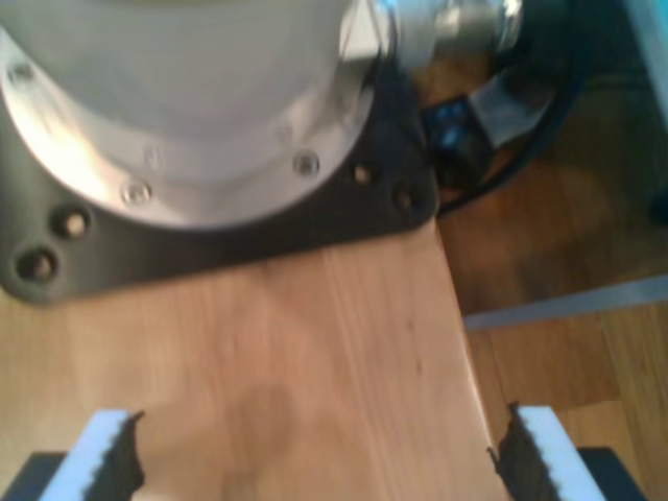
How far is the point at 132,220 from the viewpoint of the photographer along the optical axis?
19.2 cm

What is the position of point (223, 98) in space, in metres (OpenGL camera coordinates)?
(-0.021, 0.030, -0.123)

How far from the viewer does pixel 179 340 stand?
207mm

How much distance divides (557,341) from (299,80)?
99.3 cm

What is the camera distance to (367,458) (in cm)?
20.9

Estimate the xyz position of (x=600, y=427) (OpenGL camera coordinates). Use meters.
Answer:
(0.422, -0.274, -1.022)

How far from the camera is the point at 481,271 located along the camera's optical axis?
40.11 inches

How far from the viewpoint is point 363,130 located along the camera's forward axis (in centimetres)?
20.5

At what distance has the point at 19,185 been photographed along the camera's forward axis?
204mm

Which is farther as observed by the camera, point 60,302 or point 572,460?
point 60,302

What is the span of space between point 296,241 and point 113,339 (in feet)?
0.219

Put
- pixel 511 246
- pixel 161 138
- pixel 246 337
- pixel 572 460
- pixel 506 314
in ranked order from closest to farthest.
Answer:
1. pixel 572 460
2. pixel 161 138
3. pixel 246 337
4. pixel 506 314
5. pixel 511 246

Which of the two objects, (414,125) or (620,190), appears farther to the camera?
(620,190)

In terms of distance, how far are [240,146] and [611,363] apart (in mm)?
1024

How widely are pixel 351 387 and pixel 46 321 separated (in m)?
0.100

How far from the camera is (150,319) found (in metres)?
0.207

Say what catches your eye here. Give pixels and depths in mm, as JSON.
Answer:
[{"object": "wooden table", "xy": [344, 346], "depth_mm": 214}, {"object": "wooden tabletop", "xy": [314, 356], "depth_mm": 212}]

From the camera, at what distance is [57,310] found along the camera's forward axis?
0.204 m
